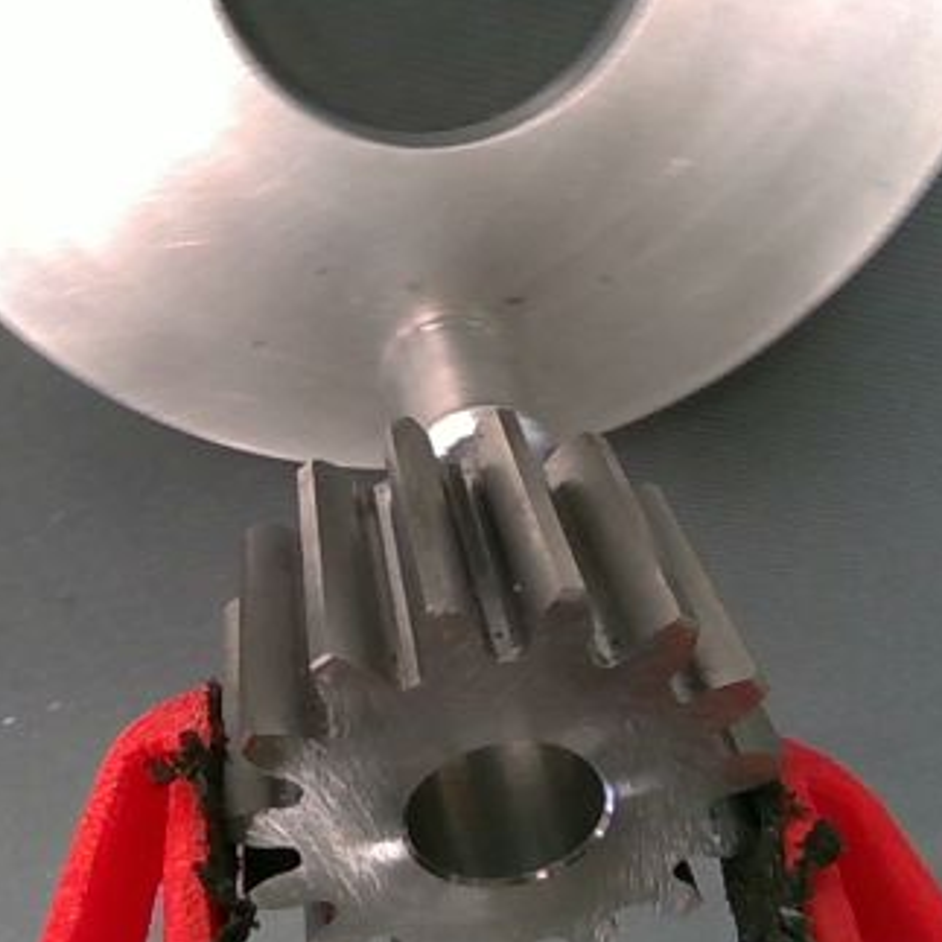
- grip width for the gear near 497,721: 0.036 meters
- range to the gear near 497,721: 0.077 meters
